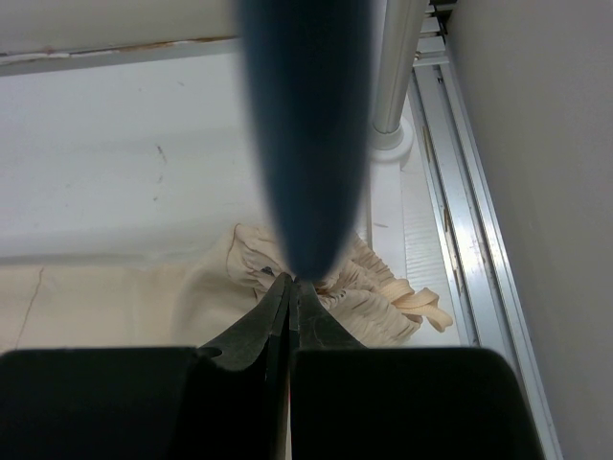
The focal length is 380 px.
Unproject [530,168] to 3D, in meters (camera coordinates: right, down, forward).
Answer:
(0.203, -0.059, 0.343)

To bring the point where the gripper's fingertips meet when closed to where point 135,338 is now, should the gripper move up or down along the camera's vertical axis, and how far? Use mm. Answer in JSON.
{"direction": "down", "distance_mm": 65}

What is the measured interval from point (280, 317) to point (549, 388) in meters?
0.336

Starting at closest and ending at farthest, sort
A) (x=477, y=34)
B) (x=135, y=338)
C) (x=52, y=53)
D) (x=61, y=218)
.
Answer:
(x=135, y=338)
(x=61, y=218)
(x=477, y=34)
(x=52, y=53)

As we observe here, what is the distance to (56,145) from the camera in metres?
0.393

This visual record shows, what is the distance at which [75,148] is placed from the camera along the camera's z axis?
0.391 metres

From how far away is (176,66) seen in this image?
1.379 ft

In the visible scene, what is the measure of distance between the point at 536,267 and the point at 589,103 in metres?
0.144

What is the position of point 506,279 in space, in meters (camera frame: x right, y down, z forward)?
(0.186, 0.044, 0.354)

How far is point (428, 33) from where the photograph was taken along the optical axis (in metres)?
0.446

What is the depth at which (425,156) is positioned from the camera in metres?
0.394

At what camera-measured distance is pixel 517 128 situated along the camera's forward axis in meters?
0.356

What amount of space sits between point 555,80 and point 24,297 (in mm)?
473

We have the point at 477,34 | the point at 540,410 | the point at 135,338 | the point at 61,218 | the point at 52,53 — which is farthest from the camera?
the point at 52,53

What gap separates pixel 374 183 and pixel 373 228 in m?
0.043

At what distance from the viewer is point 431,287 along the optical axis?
33.5cm

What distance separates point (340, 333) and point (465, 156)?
0.361m

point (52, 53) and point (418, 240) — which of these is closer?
point (418, 240)

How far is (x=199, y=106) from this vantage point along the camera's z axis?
402mm

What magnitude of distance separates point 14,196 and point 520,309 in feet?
1.649

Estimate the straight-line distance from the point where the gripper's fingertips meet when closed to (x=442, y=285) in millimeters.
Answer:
227

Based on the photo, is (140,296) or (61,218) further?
(61,218)

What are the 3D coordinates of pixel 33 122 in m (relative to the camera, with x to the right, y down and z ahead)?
(-0.297, -0.119, 0.403)

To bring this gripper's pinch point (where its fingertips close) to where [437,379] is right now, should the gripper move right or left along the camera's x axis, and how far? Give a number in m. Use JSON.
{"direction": "right", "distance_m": 0.016}

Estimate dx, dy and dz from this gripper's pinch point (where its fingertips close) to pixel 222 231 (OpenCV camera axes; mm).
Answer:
(-75, -20, 208)

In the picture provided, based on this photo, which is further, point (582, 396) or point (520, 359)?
point (520, 359)

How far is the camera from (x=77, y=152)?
389 millimetres
